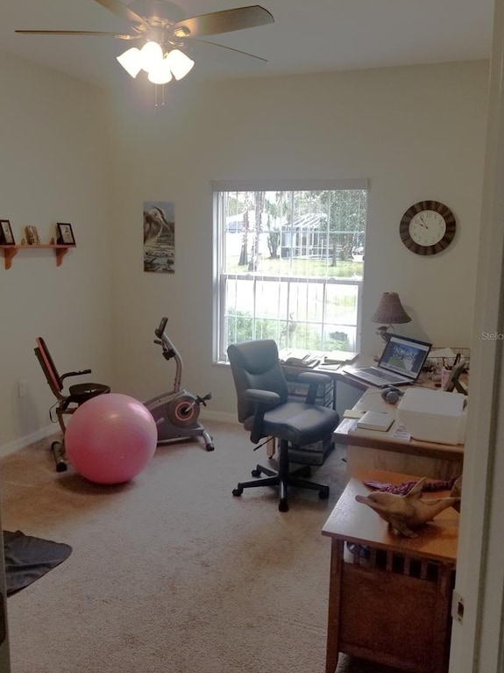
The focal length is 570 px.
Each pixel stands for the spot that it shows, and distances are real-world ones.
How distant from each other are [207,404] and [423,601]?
3188 millimetres

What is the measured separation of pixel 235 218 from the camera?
186 inches

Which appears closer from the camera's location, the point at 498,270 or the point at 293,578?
the point at 498,270

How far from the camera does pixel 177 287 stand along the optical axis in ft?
16.2

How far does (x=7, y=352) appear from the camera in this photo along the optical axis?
4.06m

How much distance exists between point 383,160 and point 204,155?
4.75 feet

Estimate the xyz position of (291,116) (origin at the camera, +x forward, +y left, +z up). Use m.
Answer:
(4.35, -0.30, 1.67)

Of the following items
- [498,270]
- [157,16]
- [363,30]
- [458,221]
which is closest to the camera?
[498,270]

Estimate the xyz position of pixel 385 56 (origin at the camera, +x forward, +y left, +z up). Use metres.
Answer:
(3.78, -0.87, 1.84)

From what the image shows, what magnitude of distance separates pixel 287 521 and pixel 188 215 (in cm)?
268

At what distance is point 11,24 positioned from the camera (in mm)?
3284

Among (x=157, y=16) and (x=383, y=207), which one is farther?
(x=383, y=207)

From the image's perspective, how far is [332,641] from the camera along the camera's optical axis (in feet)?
6.83

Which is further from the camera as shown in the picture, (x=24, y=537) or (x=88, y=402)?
(x=88, y=402)

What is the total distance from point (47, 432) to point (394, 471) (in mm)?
2959

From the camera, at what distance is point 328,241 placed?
446 cm

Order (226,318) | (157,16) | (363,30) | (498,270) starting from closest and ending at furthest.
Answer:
(498,270), (157,16), (363,30), (226,318)

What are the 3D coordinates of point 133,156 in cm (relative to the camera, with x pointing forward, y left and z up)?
(490, 101, 154)

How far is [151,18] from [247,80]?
1.90m

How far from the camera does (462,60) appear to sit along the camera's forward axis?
3.82 metres

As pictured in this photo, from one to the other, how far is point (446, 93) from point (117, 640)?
3.79m

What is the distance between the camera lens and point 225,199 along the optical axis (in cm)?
473

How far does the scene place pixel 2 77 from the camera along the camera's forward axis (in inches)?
151
